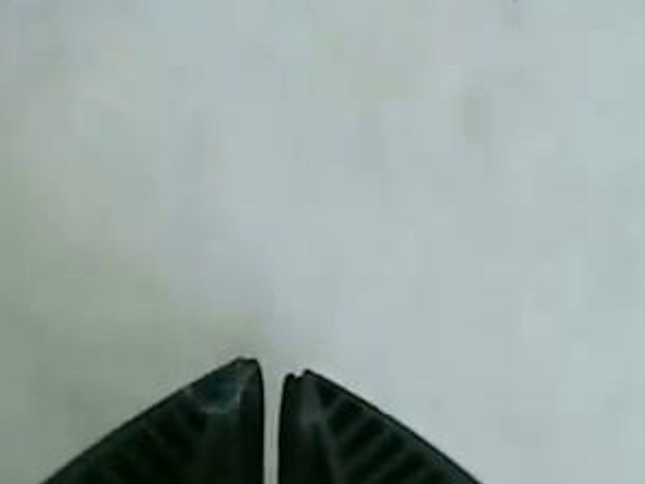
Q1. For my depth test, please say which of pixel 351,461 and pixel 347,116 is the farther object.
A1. pixel 347,116

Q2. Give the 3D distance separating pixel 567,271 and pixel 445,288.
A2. approximately 0.7 inches

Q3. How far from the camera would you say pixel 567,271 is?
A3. approximately 5.3 inches

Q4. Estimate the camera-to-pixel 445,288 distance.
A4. approximately 5.3 inches

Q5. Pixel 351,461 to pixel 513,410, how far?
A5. approximately 1.2 inches

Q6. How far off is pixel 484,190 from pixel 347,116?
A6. approximately 0.9 inches

